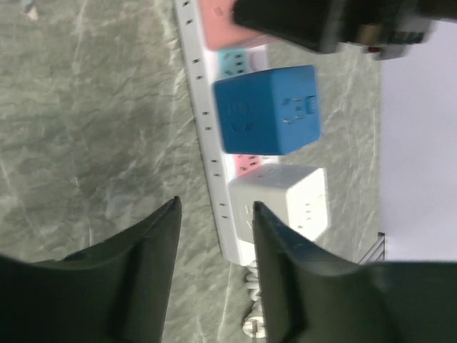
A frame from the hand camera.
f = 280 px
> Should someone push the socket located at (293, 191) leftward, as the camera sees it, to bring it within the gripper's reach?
yes
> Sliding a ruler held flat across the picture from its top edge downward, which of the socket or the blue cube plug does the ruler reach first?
the blue cube plug
